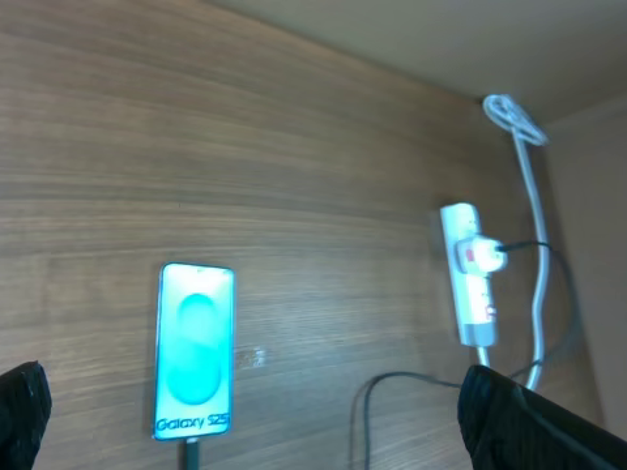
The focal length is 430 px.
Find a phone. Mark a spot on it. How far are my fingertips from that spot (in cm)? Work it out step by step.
Where the fingertips would meet: at (256, 386), depth ≈ 9.5 cm
Phone: at (195, 334), depth ≈ 37.0 cm
Ahead = object depth - fingertip depth = 37.0 - 9.5 = 27.5 cm
Right of the fingertips ≈ -5.6 cm
Down from the fingertips ≈ 5.2 cm
Total distance = √(ahead² + right² + down²) = √(27.5² + (-5.6)² + 5.2²) = 28.5 cm
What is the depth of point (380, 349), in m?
0.503
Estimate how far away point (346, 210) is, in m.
0.517
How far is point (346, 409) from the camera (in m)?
0.457
